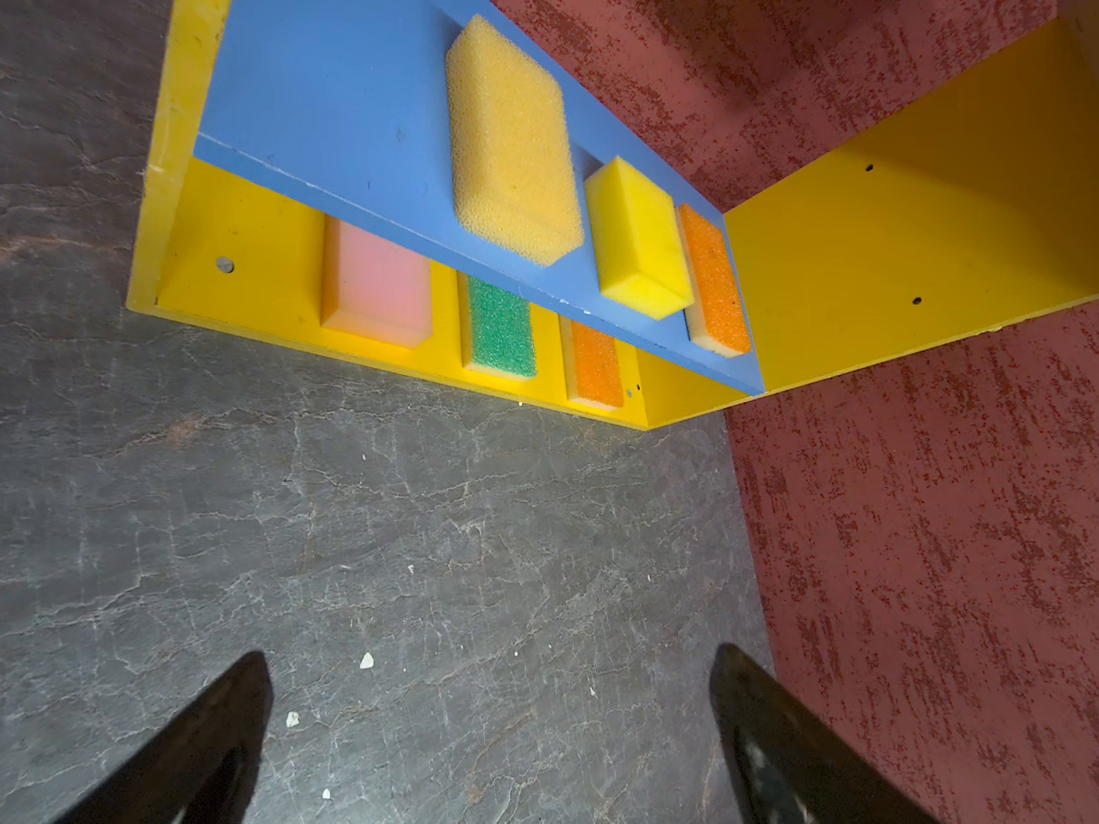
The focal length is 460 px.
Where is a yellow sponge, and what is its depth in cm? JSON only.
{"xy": [516, 196], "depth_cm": 22.7}
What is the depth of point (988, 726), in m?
0.520
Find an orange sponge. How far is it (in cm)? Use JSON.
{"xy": [718, 330], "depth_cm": 37.5}
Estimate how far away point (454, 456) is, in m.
0.376
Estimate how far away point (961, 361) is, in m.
0.585
